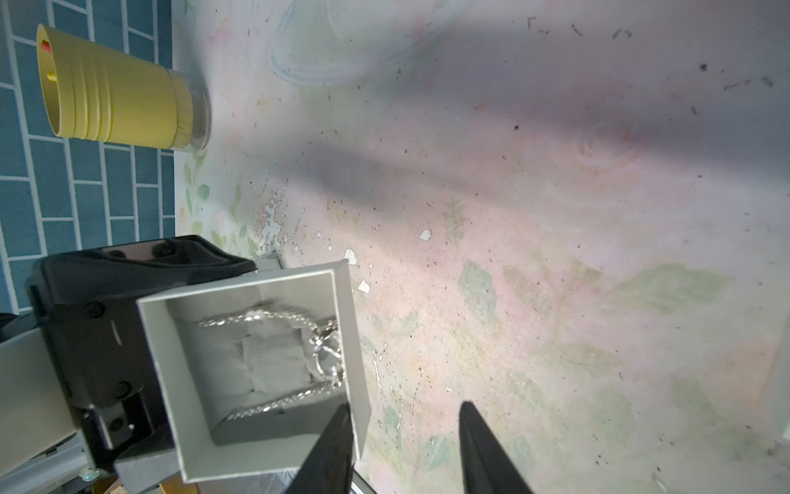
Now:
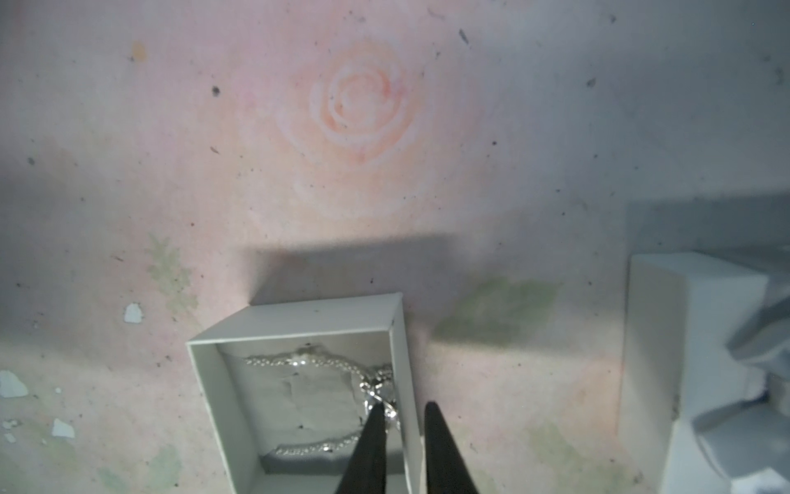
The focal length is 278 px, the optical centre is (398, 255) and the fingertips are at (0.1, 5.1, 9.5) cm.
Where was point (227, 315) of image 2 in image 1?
[478, 248]
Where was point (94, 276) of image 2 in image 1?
[413, 211]
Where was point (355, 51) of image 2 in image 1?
[611, 114]
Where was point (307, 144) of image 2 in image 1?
[562, 161]
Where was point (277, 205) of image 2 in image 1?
[531, 192]
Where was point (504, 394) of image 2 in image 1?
[659, 346]
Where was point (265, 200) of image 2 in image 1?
[525, 187]
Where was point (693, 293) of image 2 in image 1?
out of view
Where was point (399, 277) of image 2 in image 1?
[600, 247]
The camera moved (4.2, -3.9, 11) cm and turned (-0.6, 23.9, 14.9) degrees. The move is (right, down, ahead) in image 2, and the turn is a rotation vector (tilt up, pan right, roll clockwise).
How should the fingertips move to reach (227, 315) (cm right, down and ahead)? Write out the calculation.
Match in image 1: (478, 248)
Lens distortion: small
Without the rotation = (478, 248) rotated by (0.6, -23.9, -14.9) degrees = (356, 240)
Disparity in x = 356 − 227 = 129 px
Pixels from centre = 356 − 398 = -42 px
Depth = (focal length × move right − pixels from centre × move ahead) ÷ disparity = (278 × 4.2 − (-42) × 11) ÷ 129 = (1167.6 − (-462)) ÷ 129 = 1629.6 ÷ 129 = 12.6 cm
Right of the camera ≈ -7.8 cm
Down from the camera ≈ 2.5 cm
From the fingertips = (right, down, depth) − fingertips = (-7.8, 2.5, 12.6) − (0.1, 5.1, 9.5) = (-7.9, -2.6, 3.1) cm
Is that point where the fingertips would close? no
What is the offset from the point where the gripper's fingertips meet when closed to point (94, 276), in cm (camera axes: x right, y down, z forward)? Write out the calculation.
Match in image 1: (413, 211)
Lens distortion: small
Without the rotation = (413, 211) rotated by (0.6, -23.9, -14.9) degrees = (280, 218)
Disparity in x = 280 − 94 = 186 px
Pixels from centre = 280 − 398 = -118 px
Depth = (focal length × move right − pixels from centre × move ahead) ÷ disparity = (278 × 4.2 − (-118) × 11) ÷ 186 = (1167.6 − (-1298)) ÷ 186 = 2465.6 ÷ 186 = 13.3 cm
Right of the camera = (x − centre x) × depth ÷ focal length = (94 − 398) × 13.3 ÷ 278 = -14.5 cm
Down from the camera = (y − centre y) × depth ÷ focal length = (276 − 255) × 13.3 ÷ 278 = 1.0 cm
From the fingertips = (right, down, depth) − fingertips = (-14.5, 1.0, 13.3) − (0.1, 5.1, 9.5) = (-14.6, -4.1, 3.8) cm
Is that point where the fingertips would close? no
